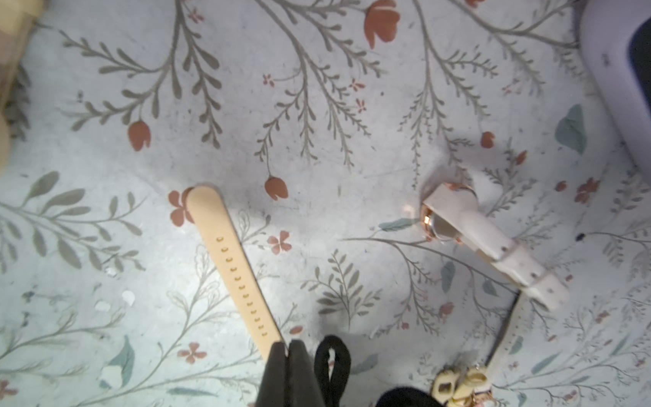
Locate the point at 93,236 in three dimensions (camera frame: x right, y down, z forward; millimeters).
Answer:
(-97, 13, 96)

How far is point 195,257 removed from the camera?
4.44 inches

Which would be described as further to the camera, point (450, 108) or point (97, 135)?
point (450, 108)

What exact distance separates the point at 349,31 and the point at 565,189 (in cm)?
16.3

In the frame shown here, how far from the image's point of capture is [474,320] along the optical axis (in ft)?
0.64

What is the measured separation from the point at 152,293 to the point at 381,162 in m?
0.12

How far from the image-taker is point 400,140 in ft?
0.41

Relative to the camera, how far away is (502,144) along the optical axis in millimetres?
147

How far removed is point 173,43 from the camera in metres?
0.09

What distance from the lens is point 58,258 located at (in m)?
0.09

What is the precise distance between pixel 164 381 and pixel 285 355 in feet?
0.33

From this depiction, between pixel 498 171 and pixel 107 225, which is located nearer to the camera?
pixel 107 225

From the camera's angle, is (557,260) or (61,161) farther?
(557,260)

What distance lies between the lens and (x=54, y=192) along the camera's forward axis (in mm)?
87

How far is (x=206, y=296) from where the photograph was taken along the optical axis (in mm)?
121

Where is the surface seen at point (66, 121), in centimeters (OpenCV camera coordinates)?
(-9.1, -2.7, 8.1)

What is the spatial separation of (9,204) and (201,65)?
88 mm

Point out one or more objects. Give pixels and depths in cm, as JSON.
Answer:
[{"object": "watch", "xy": [234, 271], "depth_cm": 12.1}]
